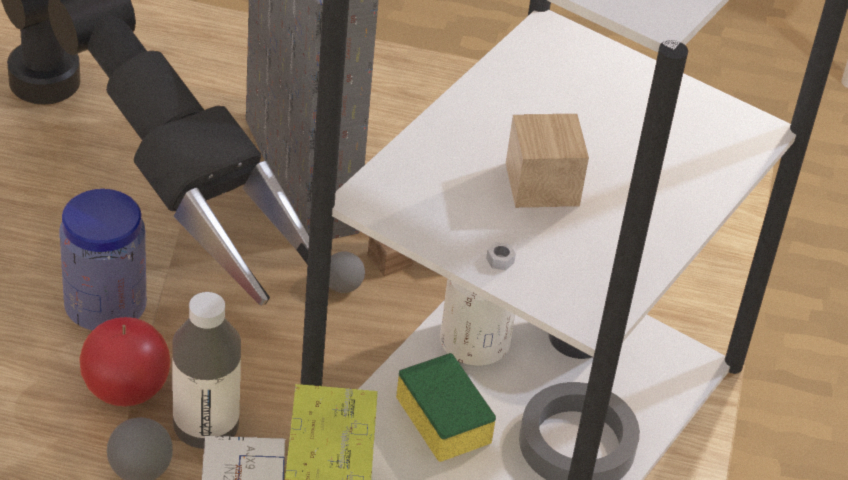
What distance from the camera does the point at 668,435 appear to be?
5.942 ft

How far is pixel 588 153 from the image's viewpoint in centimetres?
163.5

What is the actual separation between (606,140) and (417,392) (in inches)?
11.65

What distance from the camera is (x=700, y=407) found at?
184.8cm

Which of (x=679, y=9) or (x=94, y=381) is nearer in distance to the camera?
(x=679, y=9)

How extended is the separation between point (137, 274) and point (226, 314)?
0.10m

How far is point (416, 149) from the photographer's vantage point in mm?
1621

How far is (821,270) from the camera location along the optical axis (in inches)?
117.00

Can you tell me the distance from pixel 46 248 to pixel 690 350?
626 millimetres

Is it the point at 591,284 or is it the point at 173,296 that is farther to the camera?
the point at 173,296

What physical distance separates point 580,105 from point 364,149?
289 mm

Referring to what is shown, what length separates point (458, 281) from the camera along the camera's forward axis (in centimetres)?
152.5

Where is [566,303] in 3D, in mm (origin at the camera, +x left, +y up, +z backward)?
(-108, -48, -1511)

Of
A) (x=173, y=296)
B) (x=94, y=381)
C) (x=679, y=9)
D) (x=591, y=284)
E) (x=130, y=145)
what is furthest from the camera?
(x=130, y=145)

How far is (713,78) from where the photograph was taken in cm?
327.3

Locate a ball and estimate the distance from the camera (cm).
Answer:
(346, 272), 188.8 cm

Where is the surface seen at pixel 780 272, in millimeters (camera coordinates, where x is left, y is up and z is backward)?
(-530, -48, -2961)

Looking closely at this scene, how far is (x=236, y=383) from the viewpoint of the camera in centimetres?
173.1
